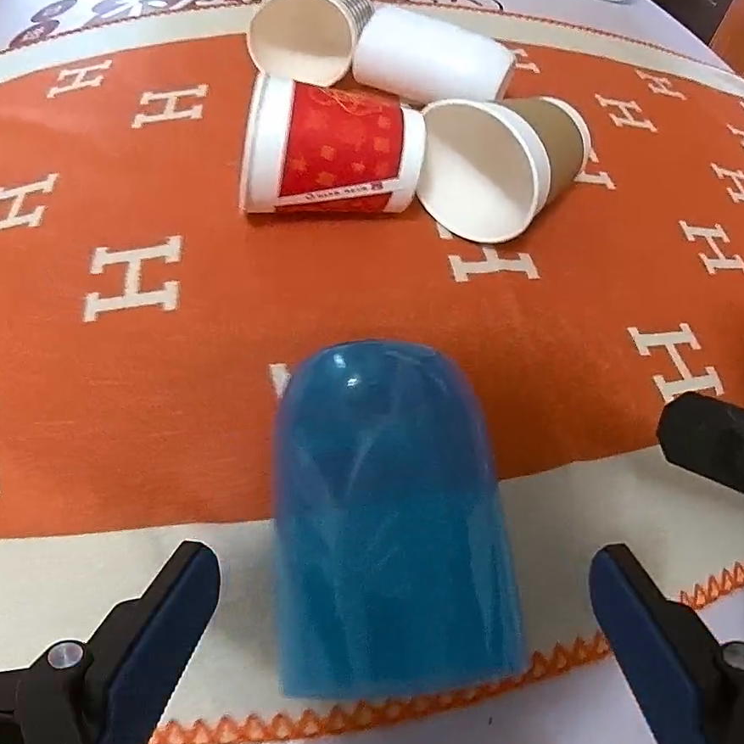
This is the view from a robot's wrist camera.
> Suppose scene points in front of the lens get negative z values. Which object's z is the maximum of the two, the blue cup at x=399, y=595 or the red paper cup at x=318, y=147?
The blue cup
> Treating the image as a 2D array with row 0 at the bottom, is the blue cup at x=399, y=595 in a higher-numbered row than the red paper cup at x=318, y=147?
No
